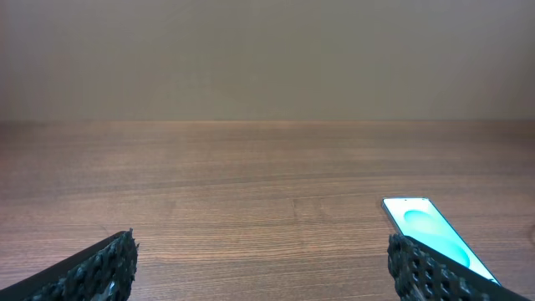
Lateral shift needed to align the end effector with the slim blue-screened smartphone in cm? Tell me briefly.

Approximately 19.7 centimetres right.

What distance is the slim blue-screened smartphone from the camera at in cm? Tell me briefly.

34.6 centimetres from the camera.

